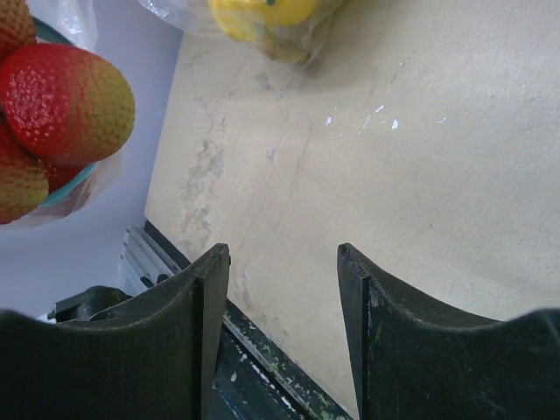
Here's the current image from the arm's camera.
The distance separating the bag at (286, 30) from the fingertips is 22.3cm.
